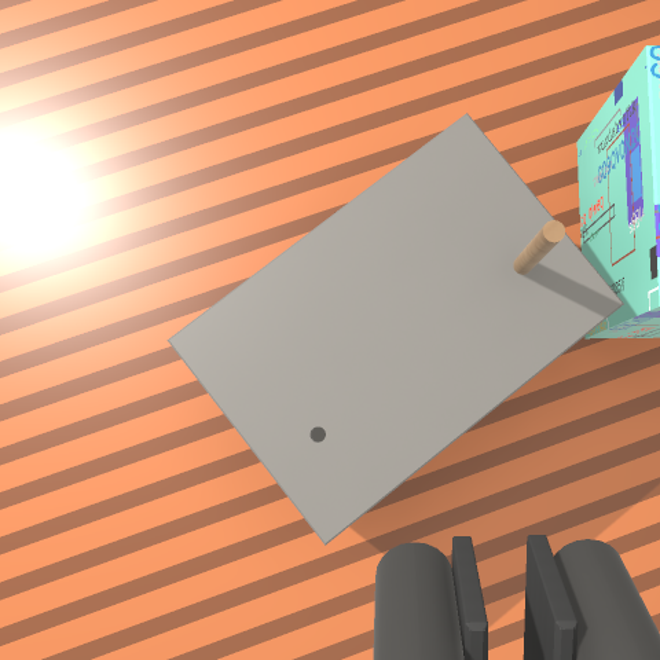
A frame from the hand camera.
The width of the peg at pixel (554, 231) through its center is 0.2 inches.
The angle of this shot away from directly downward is 7°.
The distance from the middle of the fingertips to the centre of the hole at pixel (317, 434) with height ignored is 1.3 inches.
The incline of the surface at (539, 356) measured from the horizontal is 0°.
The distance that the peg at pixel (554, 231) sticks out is 1.6 inches.
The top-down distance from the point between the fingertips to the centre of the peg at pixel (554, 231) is 2.8 inches.
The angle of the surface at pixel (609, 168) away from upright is 0°.
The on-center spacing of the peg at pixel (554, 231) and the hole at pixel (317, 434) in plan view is 2.9 inches.
